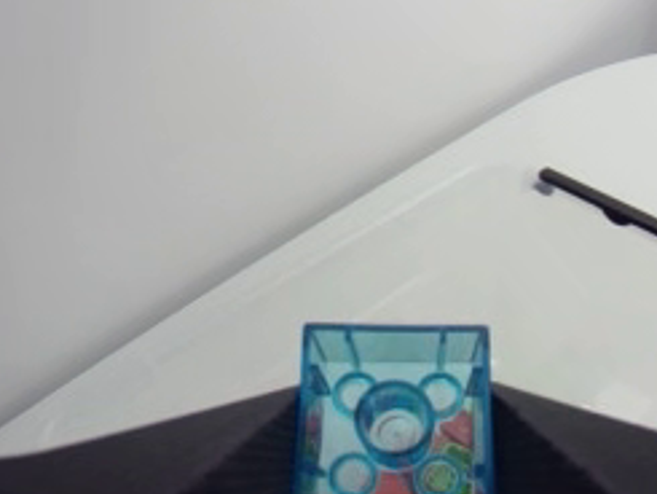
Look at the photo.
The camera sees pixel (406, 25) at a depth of 626 millimetres.
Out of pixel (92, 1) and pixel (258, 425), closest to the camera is pixel (258, 425).
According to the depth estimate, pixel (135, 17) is 474 millimetres from the camera.
